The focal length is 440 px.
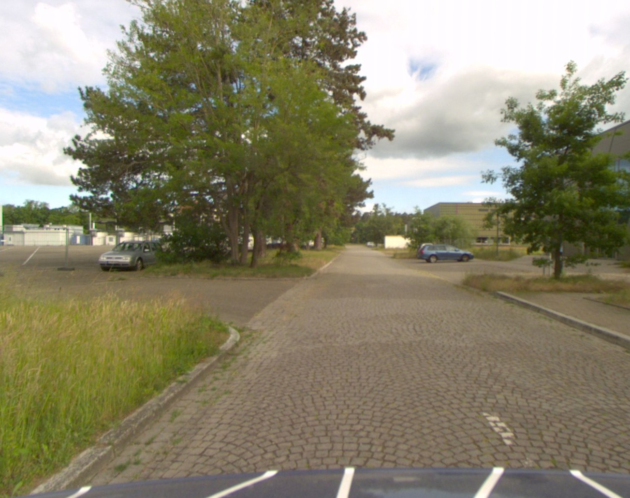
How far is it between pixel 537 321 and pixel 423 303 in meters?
3.04

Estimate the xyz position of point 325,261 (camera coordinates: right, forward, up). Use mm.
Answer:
(855, 31848, -923)

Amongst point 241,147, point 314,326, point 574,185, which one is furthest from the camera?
point 241,147

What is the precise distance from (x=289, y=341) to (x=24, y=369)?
166 inches

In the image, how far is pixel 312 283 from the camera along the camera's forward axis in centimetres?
1818

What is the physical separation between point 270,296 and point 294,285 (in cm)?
394

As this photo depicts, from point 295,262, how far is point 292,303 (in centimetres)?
1346

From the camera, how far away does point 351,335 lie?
25.0ft

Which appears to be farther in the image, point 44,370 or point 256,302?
point 256,302

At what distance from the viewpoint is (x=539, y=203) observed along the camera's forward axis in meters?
13.6

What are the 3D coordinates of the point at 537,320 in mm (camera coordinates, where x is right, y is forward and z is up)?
(4989, 9450, -1592)

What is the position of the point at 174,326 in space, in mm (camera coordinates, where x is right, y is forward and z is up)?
(-1943, 6388, -1093)

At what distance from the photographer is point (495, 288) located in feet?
45.3

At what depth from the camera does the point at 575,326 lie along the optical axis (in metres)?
8.17

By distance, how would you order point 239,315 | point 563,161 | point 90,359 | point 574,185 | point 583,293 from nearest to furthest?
point 90,359 → point 239,315 → point 583,293 → point 574,185 → point 563,161

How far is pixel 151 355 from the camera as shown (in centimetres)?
560

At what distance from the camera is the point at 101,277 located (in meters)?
19.7

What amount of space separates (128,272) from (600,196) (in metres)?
19.9

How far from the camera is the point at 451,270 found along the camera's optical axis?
26561 millimetres

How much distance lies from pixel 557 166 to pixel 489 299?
5806 millimetres

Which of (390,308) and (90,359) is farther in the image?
(390,308)

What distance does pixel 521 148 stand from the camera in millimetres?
15588

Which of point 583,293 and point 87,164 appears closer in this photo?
point 583,293
